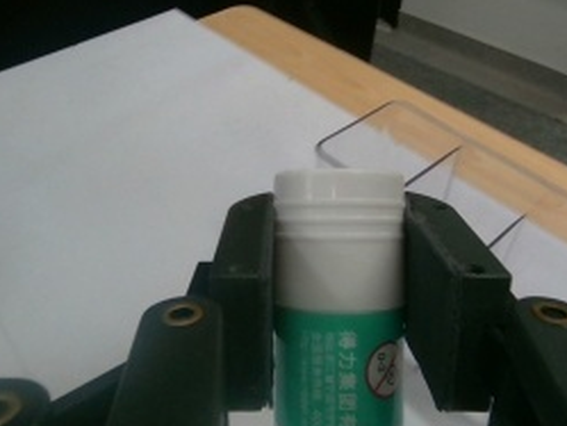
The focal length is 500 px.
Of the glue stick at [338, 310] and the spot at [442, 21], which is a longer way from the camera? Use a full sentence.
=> Of the glue stick at [338, 310] and the spot at [442, 21], the camera is farther from the spot at [442, 21].
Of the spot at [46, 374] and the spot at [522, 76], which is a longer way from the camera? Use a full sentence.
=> Of the spot at [46, 374] and the spot at [522, 76], the camera is farther from the spot at [522, 76].
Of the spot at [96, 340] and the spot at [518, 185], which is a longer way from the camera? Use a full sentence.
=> Of the spot at [96, 340] and the spot at [518, 185], the camera is farther from the spot at [518, 185].
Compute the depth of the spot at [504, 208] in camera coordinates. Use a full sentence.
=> The range from the camera to the spot at [504, 208] is 344 mm.
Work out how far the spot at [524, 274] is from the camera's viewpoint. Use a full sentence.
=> The camera is separated from the spot at [524, 274] by 305 mm.
